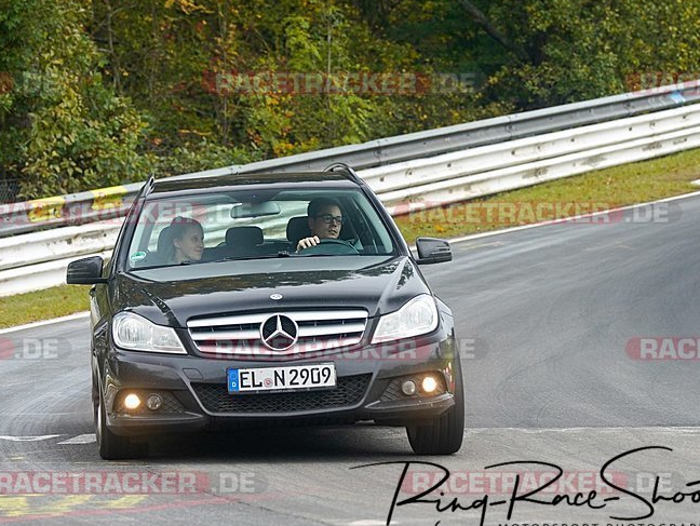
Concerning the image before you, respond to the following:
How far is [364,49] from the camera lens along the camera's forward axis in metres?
60.4

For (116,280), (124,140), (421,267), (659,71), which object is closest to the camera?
(116,280)

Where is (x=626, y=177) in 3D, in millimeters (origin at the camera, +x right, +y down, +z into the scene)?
(3911, -1209, 42821)

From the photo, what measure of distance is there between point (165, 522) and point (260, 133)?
39.7 meters

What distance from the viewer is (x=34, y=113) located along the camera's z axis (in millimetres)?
44311

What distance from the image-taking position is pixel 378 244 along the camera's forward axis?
17954 mm

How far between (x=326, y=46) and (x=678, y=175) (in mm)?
13480

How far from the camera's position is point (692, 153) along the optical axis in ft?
148

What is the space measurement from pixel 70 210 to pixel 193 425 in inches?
807

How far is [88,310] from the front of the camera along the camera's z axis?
30447 mm

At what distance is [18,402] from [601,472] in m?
7.63

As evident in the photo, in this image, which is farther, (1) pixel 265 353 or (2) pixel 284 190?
(2) pixel 284 190

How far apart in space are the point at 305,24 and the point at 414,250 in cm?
2127

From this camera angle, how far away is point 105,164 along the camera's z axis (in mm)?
45195

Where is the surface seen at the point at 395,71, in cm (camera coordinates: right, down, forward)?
(91, -378, 5979)

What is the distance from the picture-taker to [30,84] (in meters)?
43.9

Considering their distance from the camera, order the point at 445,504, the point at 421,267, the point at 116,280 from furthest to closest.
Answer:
the point at 421,267
the point at 116,280
the point at 445,504

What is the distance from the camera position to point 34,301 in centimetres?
3243

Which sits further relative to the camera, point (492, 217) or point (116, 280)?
point (492, 217)

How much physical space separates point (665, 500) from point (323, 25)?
4349 cm

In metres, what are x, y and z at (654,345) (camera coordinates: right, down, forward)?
(2.31, 0.62, 22.95)

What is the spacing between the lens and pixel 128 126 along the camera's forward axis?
47223 mm

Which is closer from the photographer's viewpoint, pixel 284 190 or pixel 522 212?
pixel 284 190
